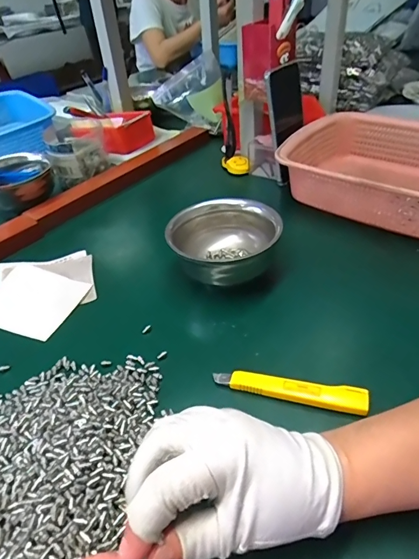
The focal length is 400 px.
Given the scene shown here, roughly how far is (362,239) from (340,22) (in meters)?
0.46

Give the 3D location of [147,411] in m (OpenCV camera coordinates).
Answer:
(-0.053, 0.113, 0.342)

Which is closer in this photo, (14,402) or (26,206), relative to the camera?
(14,402)

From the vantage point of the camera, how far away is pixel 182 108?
2.673 feet

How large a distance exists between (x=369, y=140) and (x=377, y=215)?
0.643 feet

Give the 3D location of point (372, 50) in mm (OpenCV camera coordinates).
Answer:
(315, -440, 774)

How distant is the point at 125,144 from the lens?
0.75m

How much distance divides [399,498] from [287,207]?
43.4cm

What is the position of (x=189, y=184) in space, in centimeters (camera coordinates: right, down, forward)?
(-4.1, -19.4, 82.5)

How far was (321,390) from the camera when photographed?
13.20 inches

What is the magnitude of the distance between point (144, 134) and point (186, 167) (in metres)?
0.11

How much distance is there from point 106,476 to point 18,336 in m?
0.21

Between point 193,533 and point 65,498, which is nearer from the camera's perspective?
point 193,533

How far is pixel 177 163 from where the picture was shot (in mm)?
830

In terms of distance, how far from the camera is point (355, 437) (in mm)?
251

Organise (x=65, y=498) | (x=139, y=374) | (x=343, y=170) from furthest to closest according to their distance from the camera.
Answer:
1. (x=343, y=170)
2. (x=139, y=374)
3. (x=65, y=498)

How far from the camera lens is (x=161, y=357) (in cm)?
39.0

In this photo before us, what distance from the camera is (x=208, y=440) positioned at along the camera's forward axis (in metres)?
0.22

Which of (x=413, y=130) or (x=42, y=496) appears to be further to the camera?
(x=413, y=130)

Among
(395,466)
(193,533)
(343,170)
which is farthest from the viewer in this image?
(343,170)

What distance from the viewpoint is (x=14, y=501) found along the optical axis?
286 mm

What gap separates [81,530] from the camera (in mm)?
265

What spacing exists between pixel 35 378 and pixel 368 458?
0.974 ft
